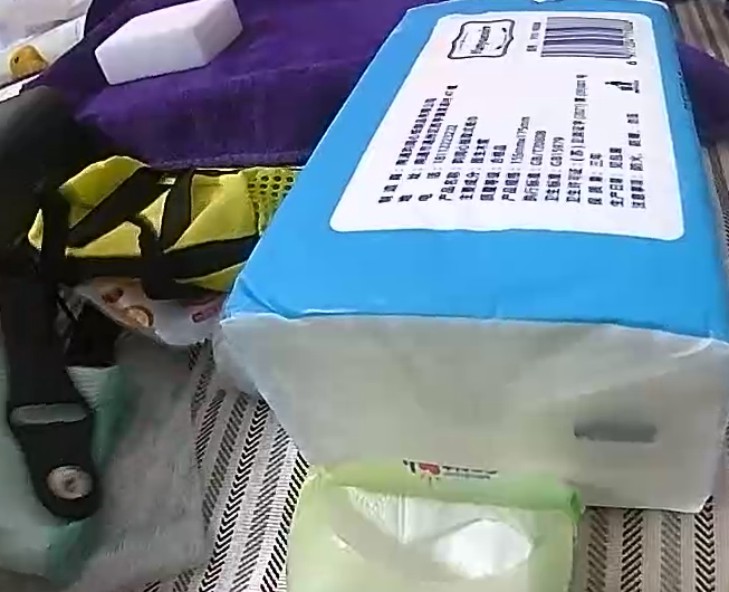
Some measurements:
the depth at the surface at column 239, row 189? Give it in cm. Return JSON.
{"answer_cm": 20.7}
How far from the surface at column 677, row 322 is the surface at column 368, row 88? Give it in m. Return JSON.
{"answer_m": 0.109}
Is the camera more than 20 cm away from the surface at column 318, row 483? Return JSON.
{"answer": false}
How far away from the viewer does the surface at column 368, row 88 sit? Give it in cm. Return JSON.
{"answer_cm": 17.6}
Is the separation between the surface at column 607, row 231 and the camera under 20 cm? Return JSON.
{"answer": true}
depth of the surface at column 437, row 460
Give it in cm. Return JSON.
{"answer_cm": 13.6}
